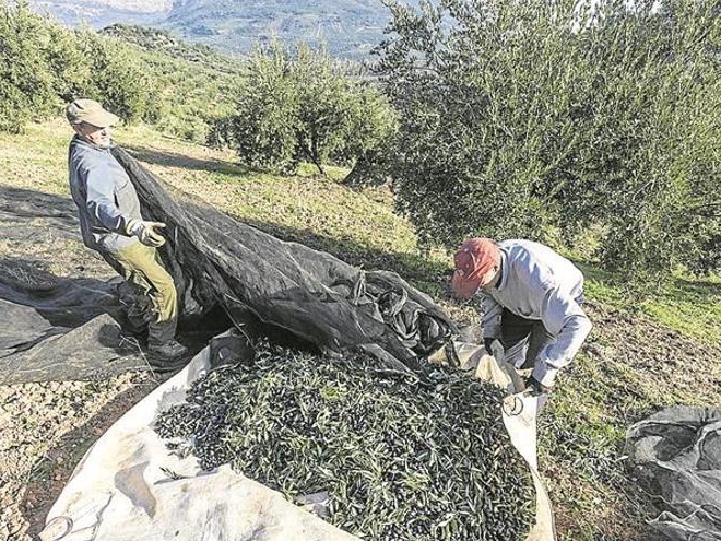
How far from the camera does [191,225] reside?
3.23 meters

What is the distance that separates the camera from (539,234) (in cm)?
545

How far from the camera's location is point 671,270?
18.2 ft

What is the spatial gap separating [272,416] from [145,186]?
6.10 ft

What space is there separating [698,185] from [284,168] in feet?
31.8

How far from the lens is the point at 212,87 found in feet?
108

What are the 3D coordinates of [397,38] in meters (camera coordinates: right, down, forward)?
(0.49, -3.14, 6.29)

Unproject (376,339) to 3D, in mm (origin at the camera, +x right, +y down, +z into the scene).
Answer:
(99, 432, 2912)

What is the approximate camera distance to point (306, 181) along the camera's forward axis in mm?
12148

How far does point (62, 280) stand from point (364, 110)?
9.60 metres

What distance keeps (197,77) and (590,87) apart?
37845mm

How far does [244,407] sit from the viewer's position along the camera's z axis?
2.66 m

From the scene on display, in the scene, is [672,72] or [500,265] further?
[672,72]

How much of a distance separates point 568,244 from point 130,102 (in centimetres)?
1740

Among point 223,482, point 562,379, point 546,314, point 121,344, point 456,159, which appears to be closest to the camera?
point 223,482

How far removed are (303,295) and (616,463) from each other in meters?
2.44

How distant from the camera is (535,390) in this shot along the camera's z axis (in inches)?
106

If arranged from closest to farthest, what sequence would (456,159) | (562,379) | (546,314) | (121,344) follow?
1. (546,314)
2. (121,344)
3. (562,379)
4. (456,159)

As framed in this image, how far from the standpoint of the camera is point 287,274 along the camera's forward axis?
10.2 feet

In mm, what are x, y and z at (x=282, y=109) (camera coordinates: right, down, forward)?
(-1990, -4085, 11766)

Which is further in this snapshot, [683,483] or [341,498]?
[683,483]

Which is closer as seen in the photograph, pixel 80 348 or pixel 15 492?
pixel 15 492

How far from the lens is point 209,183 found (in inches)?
425
